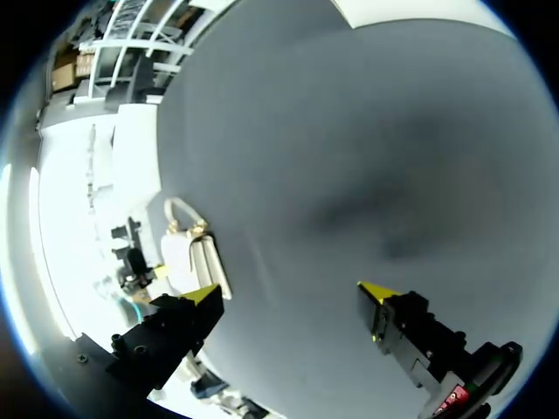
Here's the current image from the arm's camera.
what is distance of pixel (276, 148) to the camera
Roughly 19.9 centimeters from the viewpoint.

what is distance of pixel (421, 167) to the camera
Roughly 12.1 centimeters from the viewpoint.

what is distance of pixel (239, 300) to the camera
Roughly 30.5 centimeters from the viewpoint.

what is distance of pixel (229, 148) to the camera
Roughly 24.3 centimeters from the viewpoint.

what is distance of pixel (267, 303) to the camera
Roughly 26.0 centimeters from the viewpoint.

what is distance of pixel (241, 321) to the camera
Roughly 32.4 centimeters from the viewpoint.

